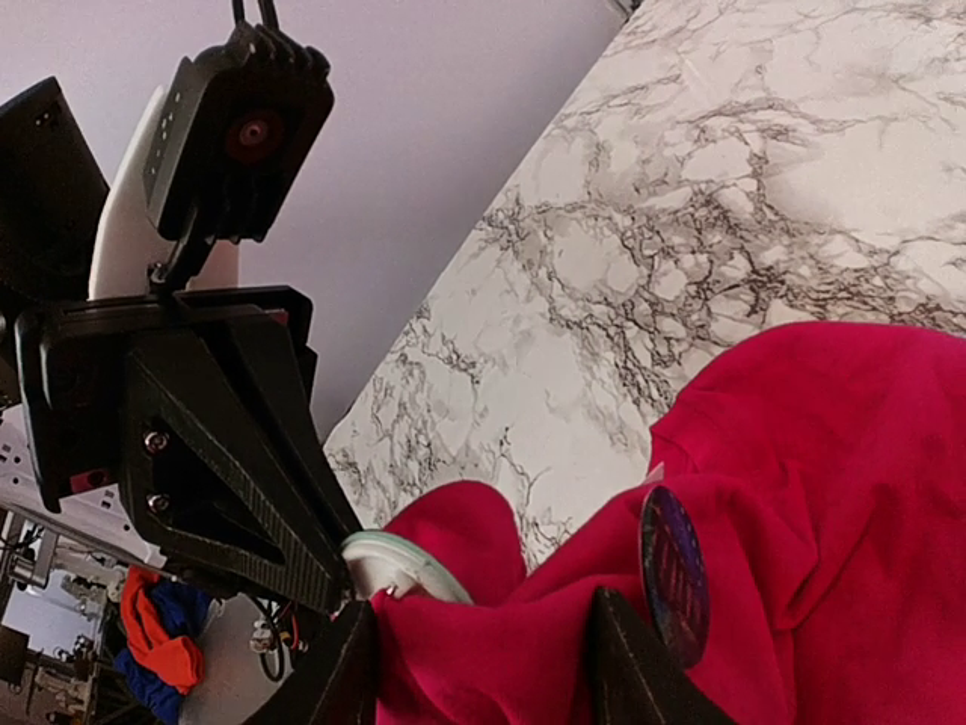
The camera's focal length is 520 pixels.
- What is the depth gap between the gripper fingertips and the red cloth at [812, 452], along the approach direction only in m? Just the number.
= 0.077
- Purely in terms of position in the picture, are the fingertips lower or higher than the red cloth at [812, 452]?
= lower
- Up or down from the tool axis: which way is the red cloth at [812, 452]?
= down
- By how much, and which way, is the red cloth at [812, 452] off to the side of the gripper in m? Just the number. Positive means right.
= 0.135
